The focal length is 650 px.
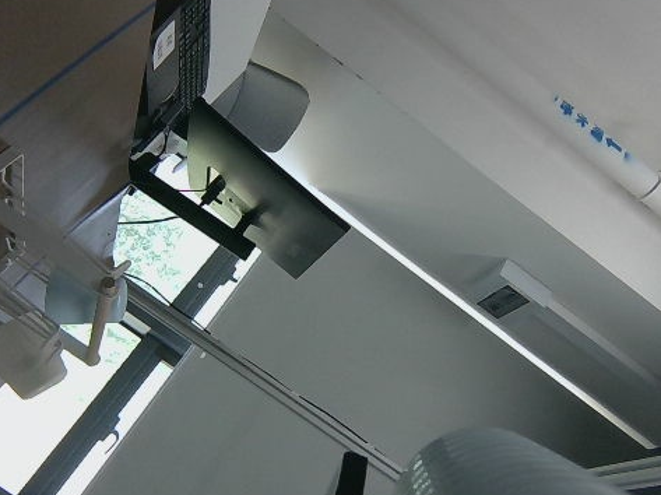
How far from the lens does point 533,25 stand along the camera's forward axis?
2.65m

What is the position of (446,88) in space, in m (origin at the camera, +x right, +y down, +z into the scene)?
(0.441, -0.602, 2.481)

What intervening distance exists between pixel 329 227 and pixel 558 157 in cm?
175.1

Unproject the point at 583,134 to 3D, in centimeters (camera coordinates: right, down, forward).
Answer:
(95.8, -42.6, 244.9)

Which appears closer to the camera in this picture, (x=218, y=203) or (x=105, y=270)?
(x=105, y=270)

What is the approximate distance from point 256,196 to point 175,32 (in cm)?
30.2

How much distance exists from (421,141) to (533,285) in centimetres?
77.6

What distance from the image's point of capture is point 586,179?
8.341ft

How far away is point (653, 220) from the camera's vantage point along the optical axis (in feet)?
8.46

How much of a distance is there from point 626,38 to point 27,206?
7.805ft

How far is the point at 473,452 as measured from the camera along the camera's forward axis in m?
0.20

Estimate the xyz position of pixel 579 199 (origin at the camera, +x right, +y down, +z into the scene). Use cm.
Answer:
(96.4, -18.7, 249.7)

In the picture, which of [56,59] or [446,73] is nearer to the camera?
[56,59]

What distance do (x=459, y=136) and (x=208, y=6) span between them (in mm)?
1409

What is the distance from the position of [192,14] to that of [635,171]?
6.348 ft

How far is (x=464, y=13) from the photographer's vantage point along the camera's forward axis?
8.545 feet

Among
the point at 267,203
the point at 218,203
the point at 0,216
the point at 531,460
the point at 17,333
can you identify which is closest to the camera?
the point at 531,460

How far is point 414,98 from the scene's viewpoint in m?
2.41

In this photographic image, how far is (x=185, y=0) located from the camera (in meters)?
1.09

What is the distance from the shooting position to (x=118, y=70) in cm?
79.0

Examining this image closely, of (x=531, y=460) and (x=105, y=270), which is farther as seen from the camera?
(x=105, y=270)

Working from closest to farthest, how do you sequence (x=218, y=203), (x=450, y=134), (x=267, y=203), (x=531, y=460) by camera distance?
(x=531, y=460) < (x=267, y=203) < (x=218, y=203) < (x=450, y=134)

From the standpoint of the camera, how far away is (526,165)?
8.118ft
